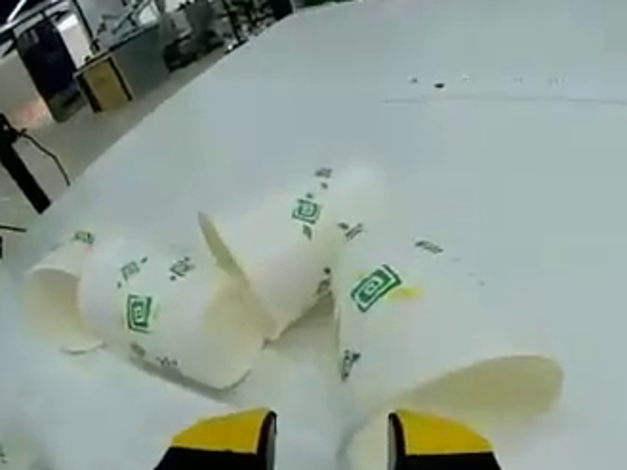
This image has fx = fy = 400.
Prompt: Pixel (212, 366) to pixel (222, 349), how far? In cm, please. Tell me briefly.
Response: Roughly 1.0 centimetres.

Prompt: The tipped cup at (431, 339) to pixel (252, 379), how far? In cm, please. Tell me briefly.
Response: Roughly 11.7 centimetres.

Prompt: Pixel (328, 8) to pixel (126, 200), how far? In cm, please. Tell me briefly.
Response: Roughly 76.2 centimetres.

Prompt: Pixel (286, 387) to pixel (166, 177), how far? In cm, please. Tell me briefly.
Response: Roughly 30.2 centimetres.

